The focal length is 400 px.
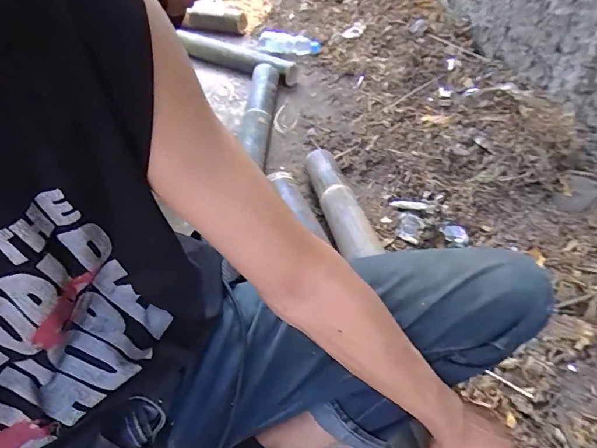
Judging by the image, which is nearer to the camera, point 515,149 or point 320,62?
point 515,149

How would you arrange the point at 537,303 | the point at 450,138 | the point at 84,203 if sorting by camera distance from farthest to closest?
1. the point at 450,138
2. the point at 537,303
3. the point at 84,203

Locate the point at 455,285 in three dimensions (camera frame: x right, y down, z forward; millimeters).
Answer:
(183, 72, 471)

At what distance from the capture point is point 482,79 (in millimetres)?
1191

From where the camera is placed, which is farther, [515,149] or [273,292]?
[515,149]

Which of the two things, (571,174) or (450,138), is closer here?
(571,174)

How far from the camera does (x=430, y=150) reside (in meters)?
1.020

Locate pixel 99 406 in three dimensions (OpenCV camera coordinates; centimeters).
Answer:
(-18.1, 16.6, 36.6)

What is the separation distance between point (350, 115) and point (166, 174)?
3.538 ft

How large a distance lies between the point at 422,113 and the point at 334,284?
0.946 meters

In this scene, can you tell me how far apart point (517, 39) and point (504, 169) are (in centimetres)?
49.6

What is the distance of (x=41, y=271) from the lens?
261 millimetres

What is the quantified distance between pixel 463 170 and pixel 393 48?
0.639 metres

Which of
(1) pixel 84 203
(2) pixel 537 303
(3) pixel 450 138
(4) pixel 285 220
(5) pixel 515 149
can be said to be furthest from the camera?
(3) pixel 450 138

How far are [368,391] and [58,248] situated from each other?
408mm

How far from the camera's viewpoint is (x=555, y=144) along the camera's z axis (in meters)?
0.857

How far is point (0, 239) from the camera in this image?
0.236m

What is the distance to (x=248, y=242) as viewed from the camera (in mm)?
323

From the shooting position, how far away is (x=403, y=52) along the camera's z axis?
4.340ft

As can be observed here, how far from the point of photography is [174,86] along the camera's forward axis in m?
0.258

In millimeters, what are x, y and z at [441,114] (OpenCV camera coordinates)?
(406, -313, 1145)

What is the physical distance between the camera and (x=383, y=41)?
142.7cm

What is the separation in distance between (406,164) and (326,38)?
0.804m
